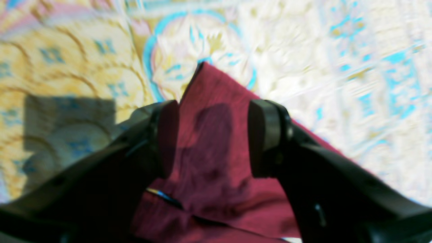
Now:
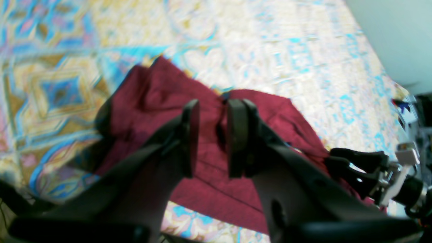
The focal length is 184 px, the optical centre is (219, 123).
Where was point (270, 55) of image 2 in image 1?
[353, 102]
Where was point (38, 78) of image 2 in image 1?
out of view
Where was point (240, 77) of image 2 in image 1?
hidden
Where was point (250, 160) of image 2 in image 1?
on the gripper
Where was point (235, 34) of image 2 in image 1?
[289, 82]
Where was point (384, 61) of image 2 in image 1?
out of view
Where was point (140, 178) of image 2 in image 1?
on the gripper
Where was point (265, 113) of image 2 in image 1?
hidden
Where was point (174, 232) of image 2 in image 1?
out of view
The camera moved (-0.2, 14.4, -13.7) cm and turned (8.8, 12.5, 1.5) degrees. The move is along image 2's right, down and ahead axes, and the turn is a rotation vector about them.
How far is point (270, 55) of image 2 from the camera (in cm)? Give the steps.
Match in image 1: (353, 102)
Lens distortion: small
Corrected for the turn = (353, 102) rotated by (-8.8, -12.5, -1.5) degrees = (298, 129)
Parallax in y = 129 - 55 = 74 px
Pixels from centre = 129 - 123 = 6 px
Depth = (focal length × move down - pixels from centre × move ahead) / parallax = (184 × 14.4 - 6 × (-13.7)) / 74 = (2649.6 - (-82.2)) / 74 = 2731.8 / 74 = 36.9 cm
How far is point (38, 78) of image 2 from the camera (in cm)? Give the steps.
Match in image 1: out of view, so can't triangulate
Depth by eye ≈ 16.8 cm
